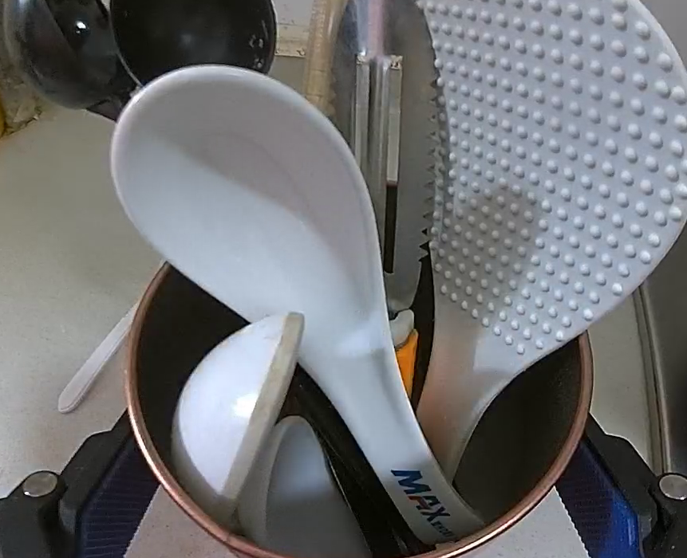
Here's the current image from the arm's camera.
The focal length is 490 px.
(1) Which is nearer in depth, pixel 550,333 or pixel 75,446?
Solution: It's pixel 550,333.
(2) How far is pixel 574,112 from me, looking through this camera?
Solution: Its depth is about 61 mm.
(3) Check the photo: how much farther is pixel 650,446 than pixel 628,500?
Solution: That's about 127 mm.
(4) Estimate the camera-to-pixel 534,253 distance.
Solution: Approximately 77 mm.
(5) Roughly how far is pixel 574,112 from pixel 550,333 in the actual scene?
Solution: 38 mm
